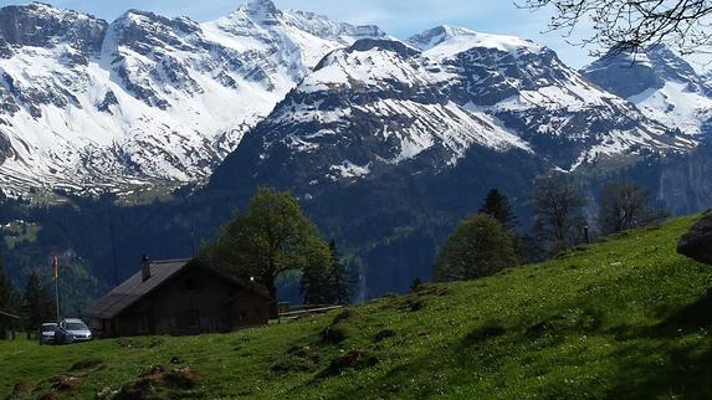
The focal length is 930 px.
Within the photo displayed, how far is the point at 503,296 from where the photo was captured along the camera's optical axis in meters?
39.3

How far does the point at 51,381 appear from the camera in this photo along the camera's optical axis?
4360cm

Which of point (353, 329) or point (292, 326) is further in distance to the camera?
point (292, 326)

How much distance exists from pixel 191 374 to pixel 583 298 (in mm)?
16667

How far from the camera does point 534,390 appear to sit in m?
20.2

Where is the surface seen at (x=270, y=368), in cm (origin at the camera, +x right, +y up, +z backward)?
(-350, -678, -3780)

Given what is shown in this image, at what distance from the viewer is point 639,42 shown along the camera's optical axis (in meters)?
17.9

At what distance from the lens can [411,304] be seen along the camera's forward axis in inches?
1860

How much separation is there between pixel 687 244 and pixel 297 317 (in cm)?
5630

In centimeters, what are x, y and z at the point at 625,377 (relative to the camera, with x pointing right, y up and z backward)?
(528, -348, -1942)

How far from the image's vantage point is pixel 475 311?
36.5 meters

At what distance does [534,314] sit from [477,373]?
4.94m

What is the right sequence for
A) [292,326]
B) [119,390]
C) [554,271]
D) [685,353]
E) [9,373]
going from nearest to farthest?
[685,353], [119,390], [554,271], [292,326], [9,373]

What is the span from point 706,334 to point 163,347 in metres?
37.1

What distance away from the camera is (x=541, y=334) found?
2524 cm

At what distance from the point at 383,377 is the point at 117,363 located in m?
25.5

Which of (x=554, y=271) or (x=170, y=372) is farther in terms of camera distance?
(x=554, y=271)

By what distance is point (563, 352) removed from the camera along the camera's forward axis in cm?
2273

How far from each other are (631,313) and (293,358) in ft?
56.3

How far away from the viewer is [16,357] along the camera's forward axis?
236ft

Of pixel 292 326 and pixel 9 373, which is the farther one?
pixel 9 373

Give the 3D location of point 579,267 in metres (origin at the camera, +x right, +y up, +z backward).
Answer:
(9.68, -2.91, -42.31)

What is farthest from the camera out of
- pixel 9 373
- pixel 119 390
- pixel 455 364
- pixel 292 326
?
pixel 9 373
